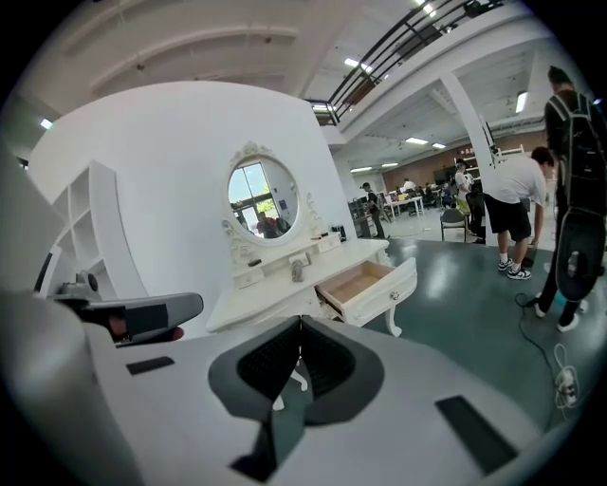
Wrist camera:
**Is pixel (x=425, y=250) more distant from the camera than 120 cm? True or false?**
true

**If I'm looking through this camera, how far away is pixel (x=205, y=232)?**
77.3 cm

**Find the distance between pixel (x=248, y=120) and pixel (x=425, y=250).**
286.5 cm

**So how far away from us is pixel (x=281, y=188) in this picture?**
94.4 cm

**the camera and pixel (x=379, y=176) more than 200 cm apart? True or false?**
true

**Which one is more distant from the lens: pixel (x=237, y=231) or pixel (x=351, y=258)?**
pixel (x=237, y=231)

**Q: distance between pixel (x=237, y=231) and pixel (x=281, y=188)?**
41.3 cm

**If I'm looking through this camera, how far away is pixel (x=248, y=120)?**
78.9 cm

